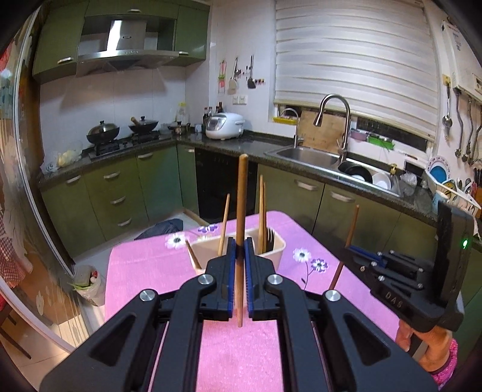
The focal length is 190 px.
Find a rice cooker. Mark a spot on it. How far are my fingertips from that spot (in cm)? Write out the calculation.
Where the fingertips would meet: at (238, 246), depth ~ 13.1 cm
Rice cooker: at (223, 125), depth ~ 136.5 cm
Ahead = object depth - fingertip depth = 136.5 - 13.1 = 123.4 cm
Right of the fingertips ~ -12.2 cm
Down from the fingertips ~ -59.6 cm
Straight-line distance = sqrt(ahead**2 + right**2 + down**2) = sqrt(123.4**2 + (-12.2)**2 + (-59.6)**2) = 137.6 cm
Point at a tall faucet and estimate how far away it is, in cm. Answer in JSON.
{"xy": [342, 149], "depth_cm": 104.1}
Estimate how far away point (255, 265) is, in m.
0.092
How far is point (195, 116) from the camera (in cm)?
196.9
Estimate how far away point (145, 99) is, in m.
1.634
